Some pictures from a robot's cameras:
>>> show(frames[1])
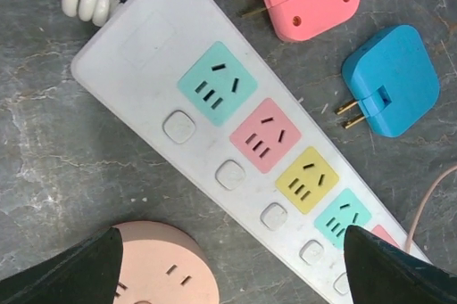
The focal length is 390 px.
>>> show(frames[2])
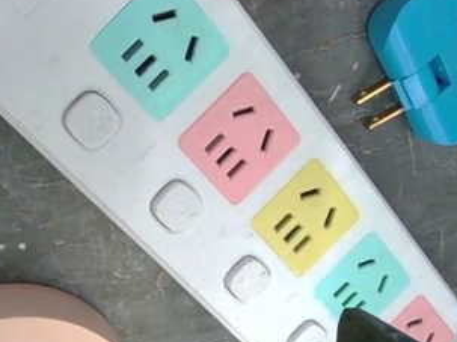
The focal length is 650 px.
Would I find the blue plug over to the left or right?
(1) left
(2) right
(2) right
